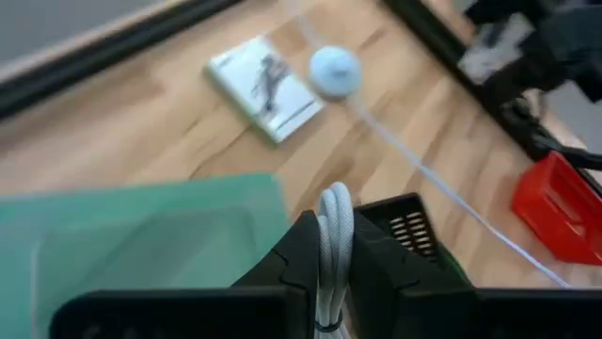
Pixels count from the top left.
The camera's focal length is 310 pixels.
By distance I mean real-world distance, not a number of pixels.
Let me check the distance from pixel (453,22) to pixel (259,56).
43.3 cm.

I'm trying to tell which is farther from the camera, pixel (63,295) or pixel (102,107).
Pixel (102,107).

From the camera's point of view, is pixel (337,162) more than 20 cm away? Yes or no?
Yes.

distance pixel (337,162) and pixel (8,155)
30.0 cm.

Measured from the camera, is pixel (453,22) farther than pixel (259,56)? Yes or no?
Yes.

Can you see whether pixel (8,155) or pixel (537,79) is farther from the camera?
Pixel (537,79).

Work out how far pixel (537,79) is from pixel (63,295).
61.6 cm.

